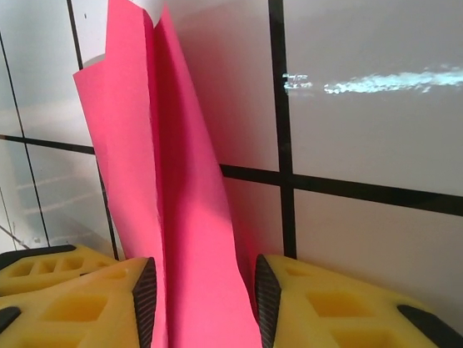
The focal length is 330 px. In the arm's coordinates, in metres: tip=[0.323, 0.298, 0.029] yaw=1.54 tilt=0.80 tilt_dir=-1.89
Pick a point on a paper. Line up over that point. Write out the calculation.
Paper: at (182, 198)
Going straight down, the gripper lands at: (232, 255)
Offset right in the picture ~ -0.018 m
Offset up in the picture ~ 0.015 m
Picture right, in the arm's axes = (cos(yaw), sin(yaw)) = (cos(1.54), sin(1.54)) = (0.031, 1.000)
Picture up, in the arm's axes = (-sin(yaw), cos(yaw)) = (-1.000, 0.031)
Move = offset right * picture right + offset up * picture up = -0.018 * (0.031, 1.000) + 0.015 * (-1.000, 0.031) = (-0.016, -0.018) m
Target = tip + move = (0.323, 0.298) + (-0.016, -0.018) = (0.307, 0.280) m
Distance to move = sqrt((-0.016)**2 + (-0.018)**2) = 0.024 m
Lined up before moving (within 0.02 m)? 0.024 >= 0.02, so no
